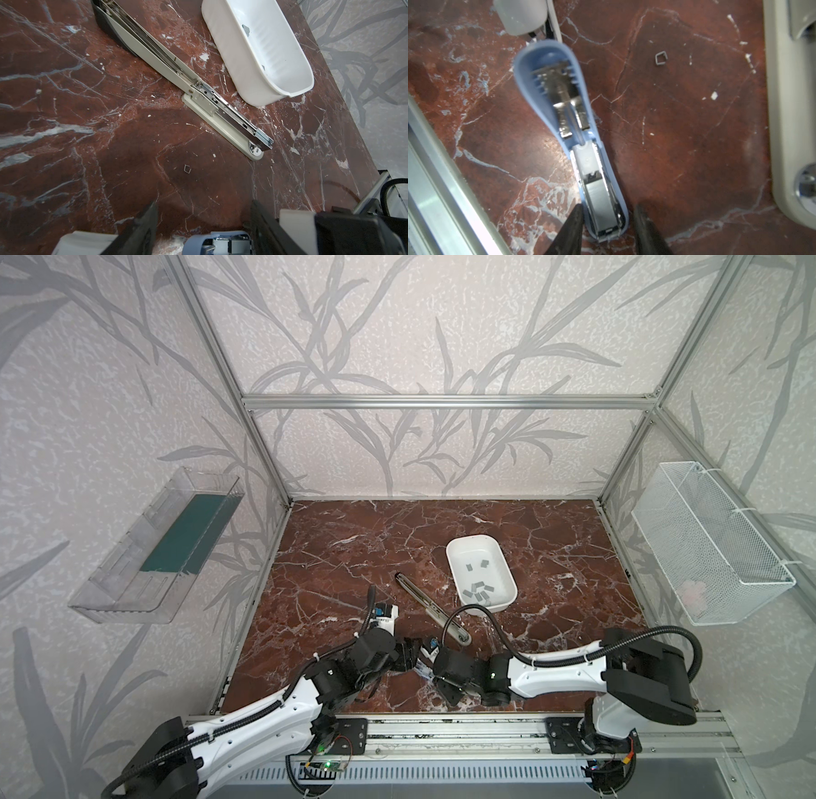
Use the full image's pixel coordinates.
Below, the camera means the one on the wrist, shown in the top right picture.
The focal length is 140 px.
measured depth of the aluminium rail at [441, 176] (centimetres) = 11.8
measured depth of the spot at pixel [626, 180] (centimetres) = 10.0
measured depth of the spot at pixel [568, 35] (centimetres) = 11.6
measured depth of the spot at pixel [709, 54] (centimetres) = 10.2
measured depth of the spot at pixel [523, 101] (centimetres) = 11.5
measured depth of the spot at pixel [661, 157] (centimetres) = 9.9
